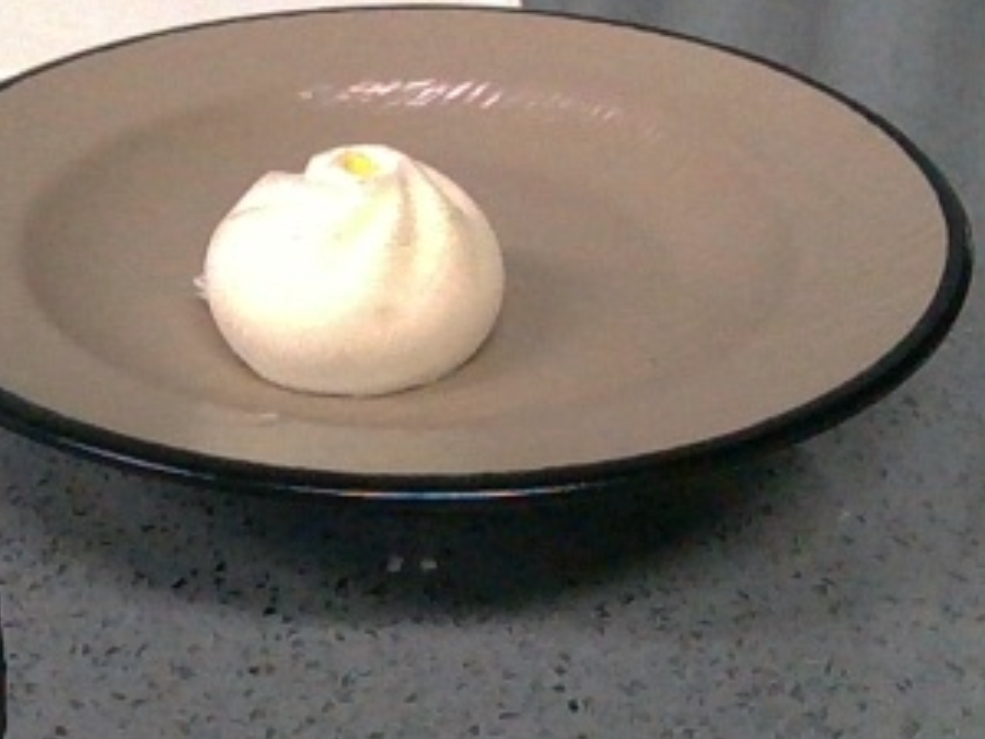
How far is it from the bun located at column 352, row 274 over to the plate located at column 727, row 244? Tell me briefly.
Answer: Approximately 10.4 cm.
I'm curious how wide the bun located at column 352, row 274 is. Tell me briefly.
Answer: Best guess: 5.5 cm.
